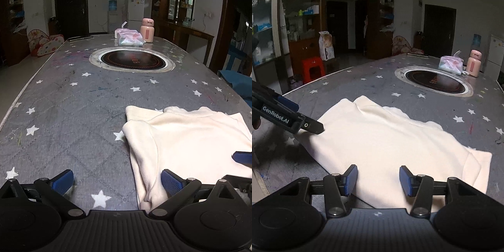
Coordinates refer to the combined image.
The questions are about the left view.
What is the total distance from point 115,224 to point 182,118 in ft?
0.689

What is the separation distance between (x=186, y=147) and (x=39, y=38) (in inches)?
165.47

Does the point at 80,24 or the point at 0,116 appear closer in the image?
the point at 0,116

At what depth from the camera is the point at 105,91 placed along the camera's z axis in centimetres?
30.8

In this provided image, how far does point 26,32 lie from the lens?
2540 millimetres

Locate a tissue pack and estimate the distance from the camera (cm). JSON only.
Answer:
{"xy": [129, 38], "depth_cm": 60.6}

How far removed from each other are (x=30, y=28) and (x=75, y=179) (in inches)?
170.96

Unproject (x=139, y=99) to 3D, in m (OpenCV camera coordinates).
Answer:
(0.028, -0.055, 0.294)

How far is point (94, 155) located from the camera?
0.193 meters

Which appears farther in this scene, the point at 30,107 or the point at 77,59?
the point at 77,59

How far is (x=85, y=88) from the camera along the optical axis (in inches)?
12.44

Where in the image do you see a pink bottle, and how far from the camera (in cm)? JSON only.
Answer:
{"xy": [147, 30], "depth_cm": 67.2}

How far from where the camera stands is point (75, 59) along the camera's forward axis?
47.6cm

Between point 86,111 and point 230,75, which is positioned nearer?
point 86,111

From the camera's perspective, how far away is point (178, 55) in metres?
0.591

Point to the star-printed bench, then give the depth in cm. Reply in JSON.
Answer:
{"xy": [70, 120], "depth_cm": 23.9}

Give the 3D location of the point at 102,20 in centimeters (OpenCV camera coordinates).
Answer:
(-66.3, -335.4, 360.8)

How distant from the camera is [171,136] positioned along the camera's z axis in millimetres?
201

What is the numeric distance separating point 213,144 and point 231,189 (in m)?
0.139

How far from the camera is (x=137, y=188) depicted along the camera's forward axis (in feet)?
0.519

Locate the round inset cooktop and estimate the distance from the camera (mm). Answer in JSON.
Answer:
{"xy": [132, 60], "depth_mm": 480}
